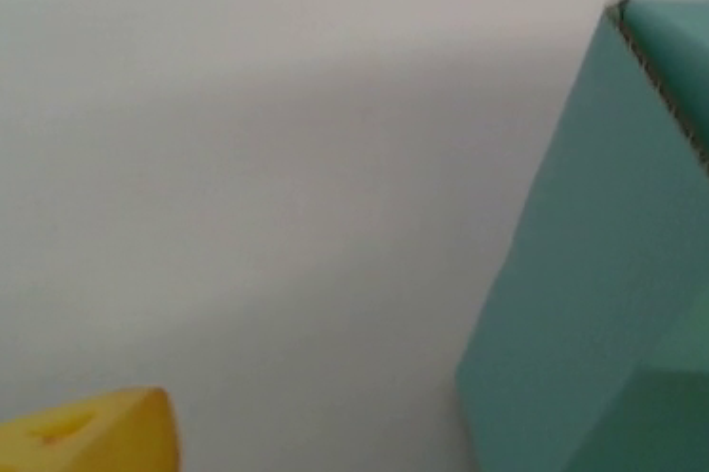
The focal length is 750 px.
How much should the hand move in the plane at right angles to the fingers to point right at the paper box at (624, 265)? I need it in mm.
right 18 millimeters; up 17 millimeters
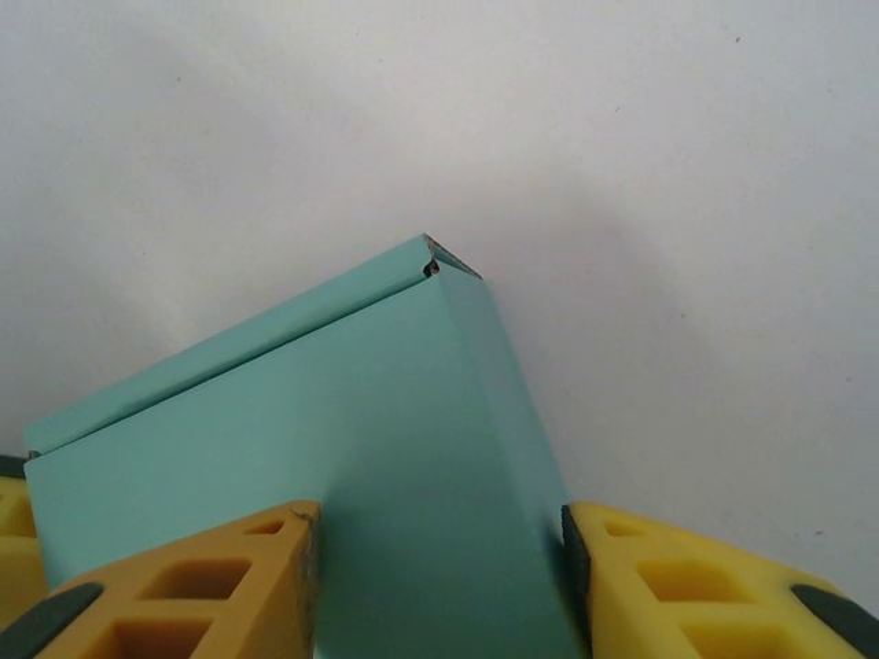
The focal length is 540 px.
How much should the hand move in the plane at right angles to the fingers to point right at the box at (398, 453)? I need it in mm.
left 8 millimeters; up 15 millimeters
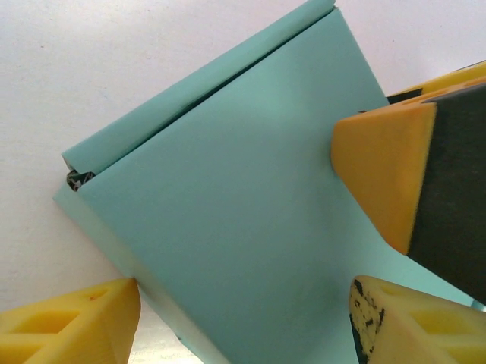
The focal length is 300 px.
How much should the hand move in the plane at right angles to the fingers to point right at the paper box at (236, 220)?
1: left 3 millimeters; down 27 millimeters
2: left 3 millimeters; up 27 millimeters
2: left 3 millimeters; up 27 millimeters
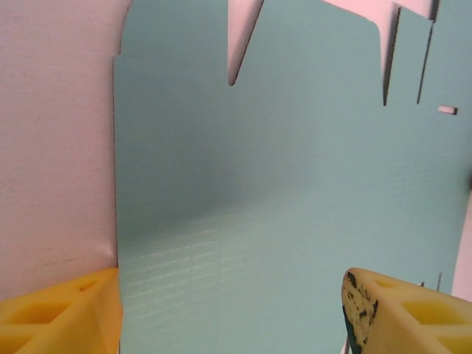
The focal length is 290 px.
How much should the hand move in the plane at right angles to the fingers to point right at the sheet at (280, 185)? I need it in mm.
right 18 millimeters; up 14 millimeters
